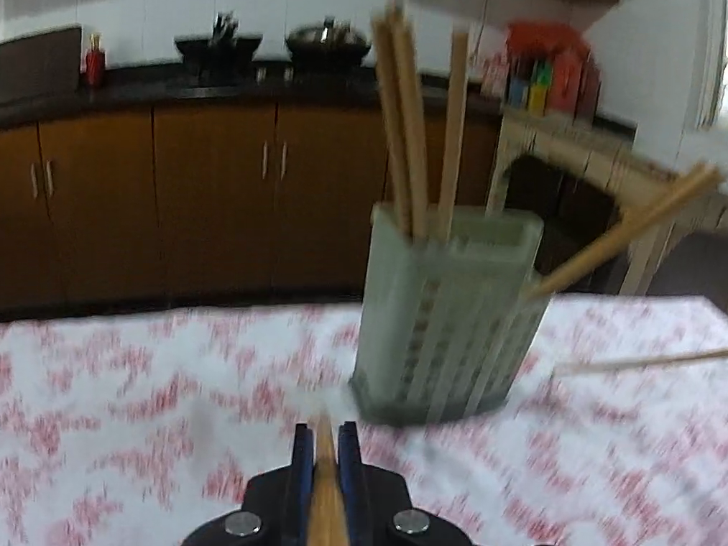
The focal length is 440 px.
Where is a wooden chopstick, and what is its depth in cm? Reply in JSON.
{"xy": [384, 47], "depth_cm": 14.9}
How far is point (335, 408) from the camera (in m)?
0.331
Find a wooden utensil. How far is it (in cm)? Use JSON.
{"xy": [456, 92], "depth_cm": 16.6}
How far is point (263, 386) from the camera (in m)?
0.344
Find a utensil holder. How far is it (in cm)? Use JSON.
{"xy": [444, 329], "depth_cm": 27.3}
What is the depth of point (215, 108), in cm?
118.6
